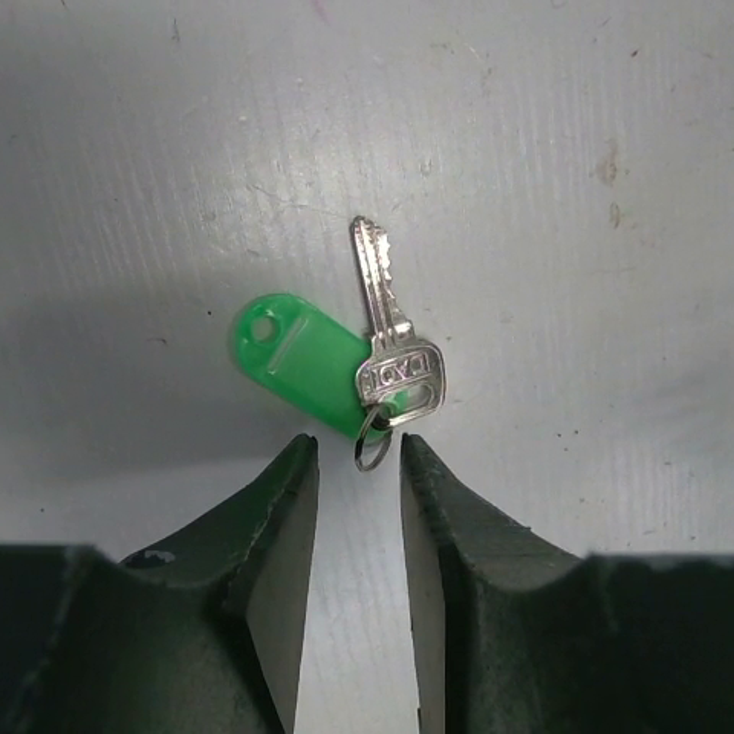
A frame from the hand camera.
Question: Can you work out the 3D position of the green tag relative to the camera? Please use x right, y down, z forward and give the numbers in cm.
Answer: (-1.6, -0.5, 14.2)

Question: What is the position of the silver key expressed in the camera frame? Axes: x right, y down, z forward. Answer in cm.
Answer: (1.2, -0.2, 15.4)

